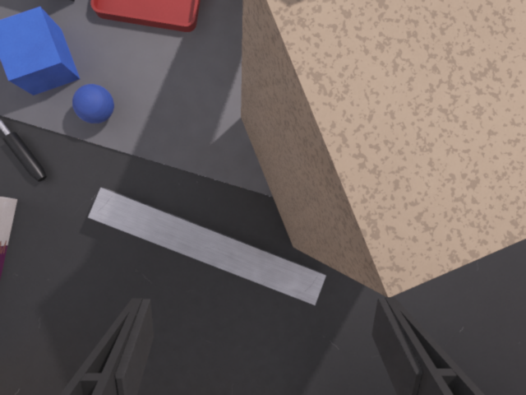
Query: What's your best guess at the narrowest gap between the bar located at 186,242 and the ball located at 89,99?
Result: 4.8 cm
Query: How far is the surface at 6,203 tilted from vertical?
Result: 0°
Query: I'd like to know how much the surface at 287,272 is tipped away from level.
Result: 0°
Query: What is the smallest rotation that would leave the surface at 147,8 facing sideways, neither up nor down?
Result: 90°
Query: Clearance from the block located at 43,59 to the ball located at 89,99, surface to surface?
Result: 1.4 cm
